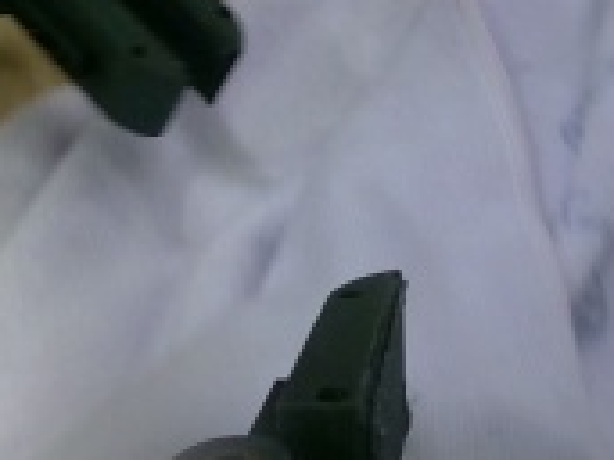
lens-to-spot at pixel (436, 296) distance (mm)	176
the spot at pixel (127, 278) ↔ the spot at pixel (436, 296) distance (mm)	87
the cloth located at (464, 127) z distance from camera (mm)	211
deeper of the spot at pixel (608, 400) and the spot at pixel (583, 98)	spot at pixel (583, 98)
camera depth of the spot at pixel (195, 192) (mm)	236
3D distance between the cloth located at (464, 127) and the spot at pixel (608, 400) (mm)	86
